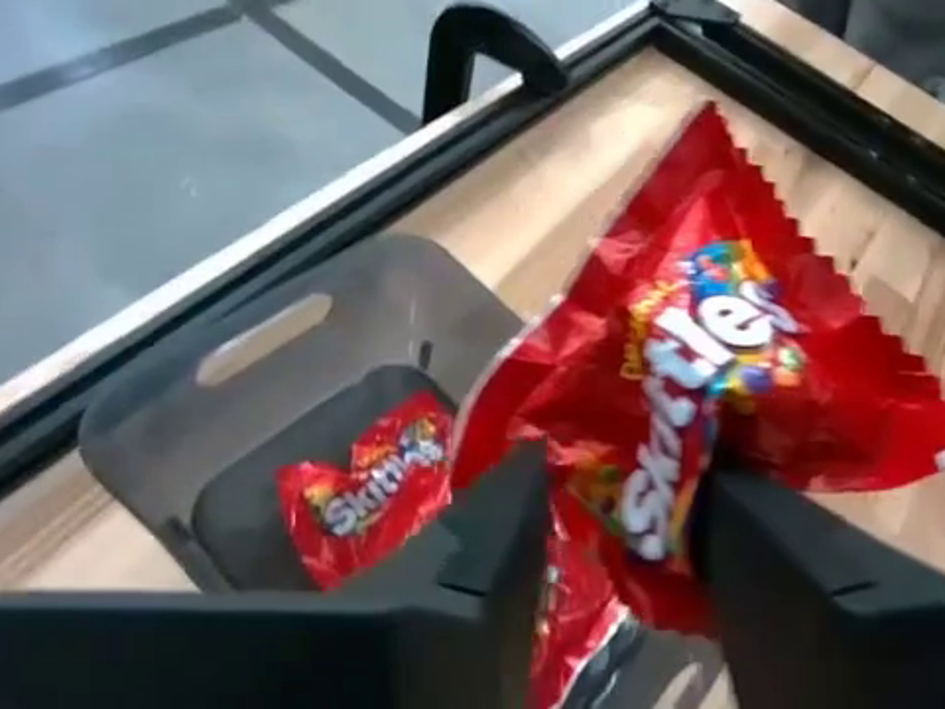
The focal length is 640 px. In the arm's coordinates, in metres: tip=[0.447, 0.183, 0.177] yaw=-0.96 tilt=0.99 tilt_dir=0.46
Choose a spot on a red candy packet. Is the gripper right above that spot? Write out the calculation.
Red candy packet: at (721, 355)
Where the gripper would land: (626, 471)
Offset right in the picture ≈ 0.005 m
Offset up in the picture ≈ 0.003 m
Picture right, in the arm's axes = (cos(yaw), sin(yaw)) = (cos(-0.96), sin(-0.96)) = (0.574, -0.819)
Picture up, in the arm's axes = (-sin(yaw), cos(yaw)) = (0.819, 0.574)
Move = offset right · picture right + offset up · picture up = 0.005 · (0.574, -0.819) + 0.003 · (0.819, 0.574) = (0.005, -0.002) m
Goal = tip + move = (0.447, 0.183) + (0.005, -0.002) = (0.452, 0.181) m
Distance to move = √(0.005² + (-0.002)²) = 0.005 m
Lined up (within 0.02 m)? 0.005 < 0.02, so yes
